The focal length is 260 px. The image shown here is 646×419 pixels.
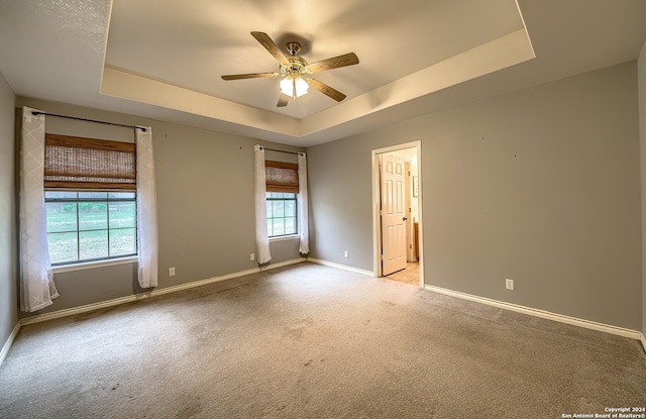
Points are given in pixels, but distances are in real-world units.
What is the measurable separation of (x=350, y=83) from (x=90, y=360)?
3875mm

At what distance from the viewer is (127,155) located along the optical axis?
3566mm

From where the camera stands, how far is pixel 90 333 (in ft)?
8.87

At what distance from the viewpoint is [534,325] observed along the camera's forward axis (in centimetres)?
265

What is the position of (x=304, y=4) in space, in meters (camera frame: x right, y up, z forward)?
(-0.14, 1.57, 2.01)

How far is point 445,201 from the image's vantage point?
3.58 metres

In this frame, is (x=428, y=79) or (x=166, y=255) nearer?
(x=428, y=79)

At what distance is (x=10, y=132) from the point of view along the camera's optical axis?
265 centimetres

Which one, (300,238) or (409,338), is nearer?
(409,338)

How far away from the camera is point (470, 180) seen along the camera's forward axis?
3344 mm

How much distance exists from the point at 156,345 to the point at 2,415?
93cm

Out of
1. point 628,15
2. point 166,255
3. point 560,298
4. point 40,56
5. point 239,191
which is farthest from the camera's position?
point 239,191

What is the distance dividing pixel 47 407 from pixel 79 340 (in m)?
1.03

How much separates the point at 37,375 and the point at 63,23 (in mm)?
2608

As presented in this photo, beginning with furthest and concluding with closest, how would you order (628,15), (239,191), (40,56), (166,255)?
(239,191), (166,255), (40,56), (628,15)

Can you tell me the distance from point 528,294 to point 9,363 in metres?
4.97

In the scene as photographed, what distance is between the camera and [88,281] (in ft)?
10.8

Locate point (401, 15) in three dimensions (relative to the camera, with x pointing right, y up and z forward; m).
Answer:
(0.64, 1.58, 2.14)

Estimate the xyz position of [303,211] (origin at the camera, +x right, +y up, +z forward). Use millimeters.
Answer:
(-415, -43, 5543)

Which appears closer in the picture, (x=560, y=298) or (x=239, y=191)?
(x=560, y=298)

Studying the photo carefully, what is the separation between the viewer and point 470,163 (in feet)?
11.0

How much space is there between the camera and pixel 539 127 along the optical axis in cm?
283

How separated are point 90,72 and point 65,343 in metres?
2.58
